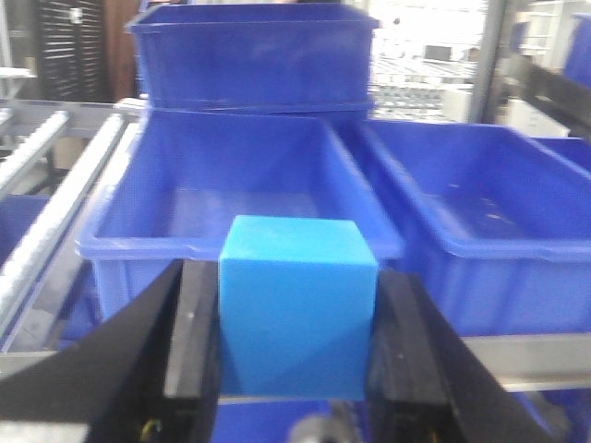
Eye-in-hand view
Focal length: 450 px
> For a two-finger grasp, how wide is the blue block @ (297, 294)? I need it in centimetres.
3.5 cm
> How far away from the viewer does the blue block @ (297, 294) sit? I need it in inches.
4.0 in
